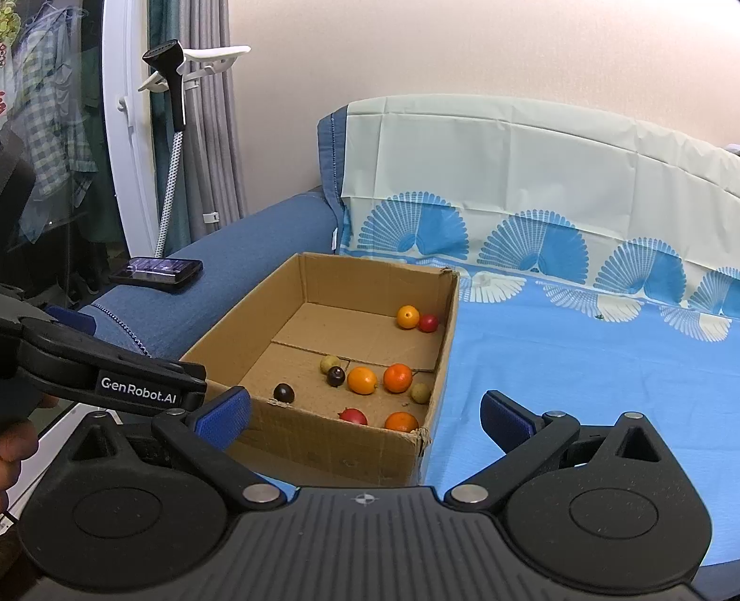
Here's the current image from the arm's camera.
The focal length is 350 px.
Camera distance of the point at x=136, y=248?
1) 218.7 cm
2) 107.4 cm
2)

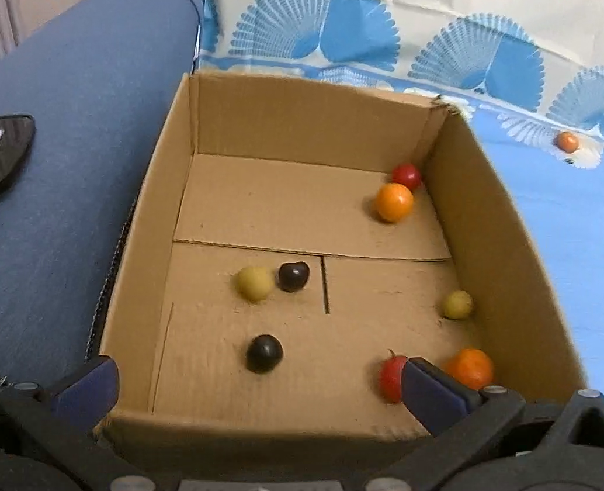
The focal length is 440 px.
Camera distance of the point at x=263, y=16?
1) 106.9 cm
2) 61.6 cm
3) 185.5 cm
2)

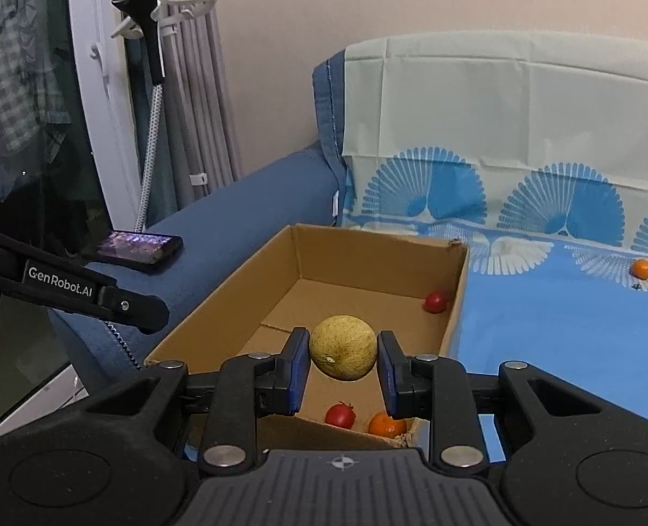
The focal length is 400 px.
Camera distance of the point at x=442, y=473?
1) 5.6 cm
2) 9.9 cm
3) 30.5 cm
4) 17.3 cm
1)

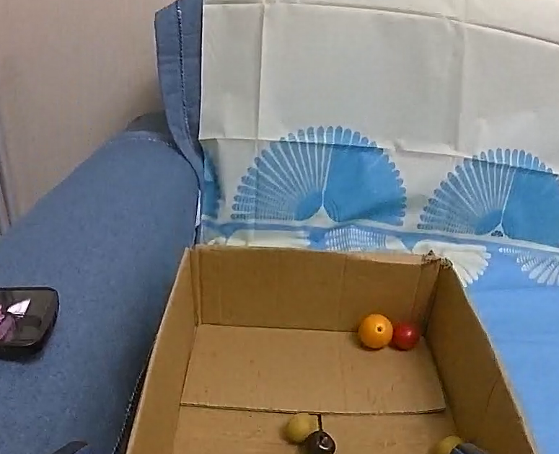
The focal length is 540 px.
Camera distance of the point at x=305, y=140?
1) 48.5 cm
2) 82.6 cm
2)

